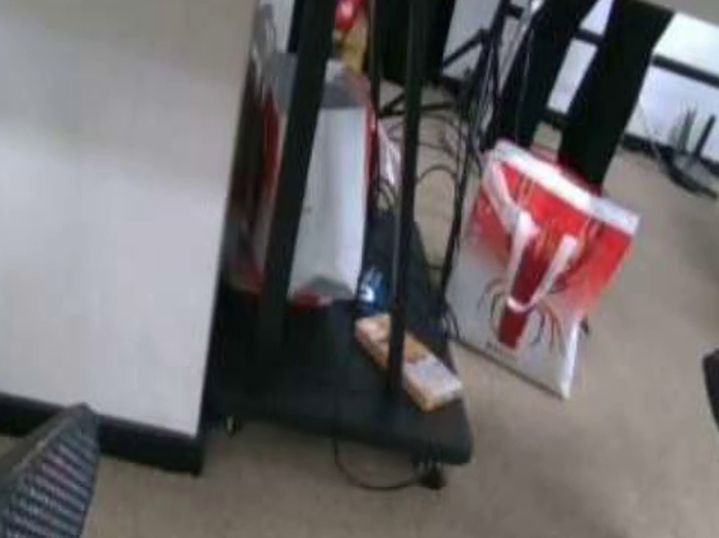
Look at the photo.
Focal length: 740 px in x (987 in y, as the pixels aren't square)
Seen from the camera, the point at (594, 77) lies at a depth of 2092 mm.
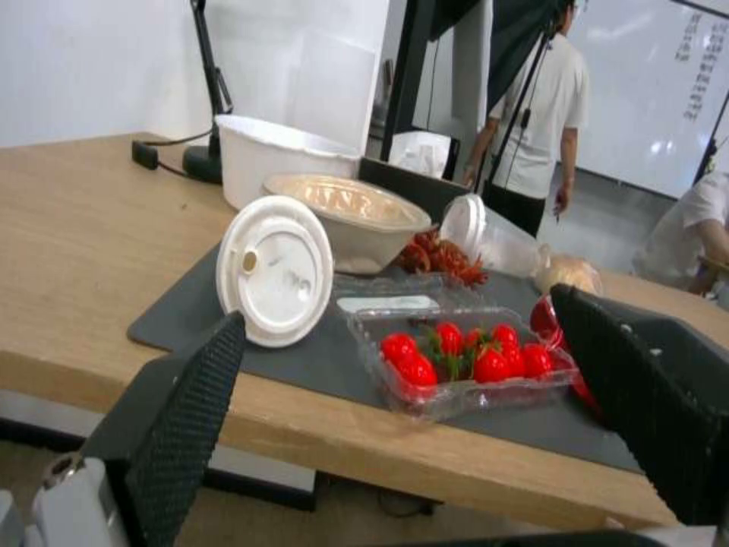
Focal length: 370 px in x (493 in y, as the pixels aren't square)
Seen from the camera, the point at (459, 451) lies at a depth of 243 mm.
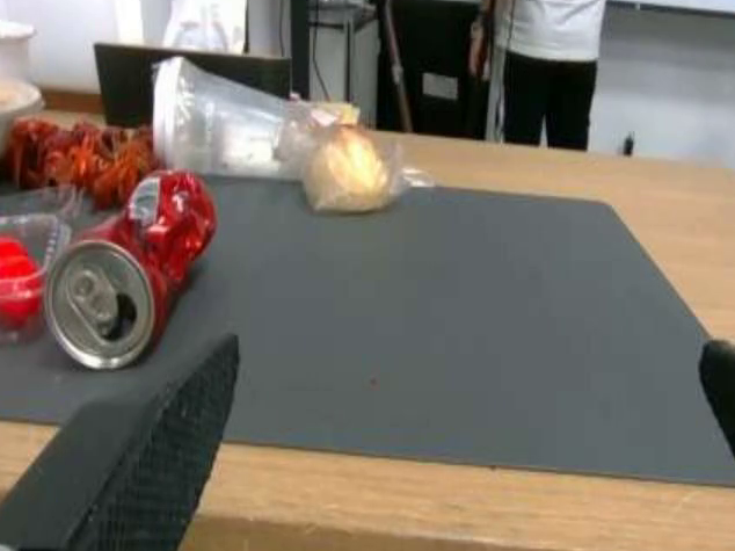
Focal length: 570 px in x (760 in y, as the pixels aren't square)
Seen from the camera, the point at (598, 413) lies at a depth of 275 mm.
